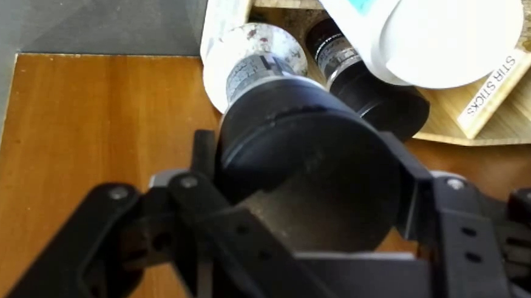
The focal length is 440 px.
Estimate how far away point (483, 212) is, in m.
0.111
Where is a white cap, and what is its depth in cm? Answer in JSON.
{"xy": [447, 36], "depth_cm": 20.2}
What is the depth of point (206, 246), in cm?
9.8
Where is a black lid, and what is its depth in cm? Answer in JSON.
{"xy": [391, 105], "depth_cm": 29.9}
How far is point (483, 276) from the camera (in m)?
0.081
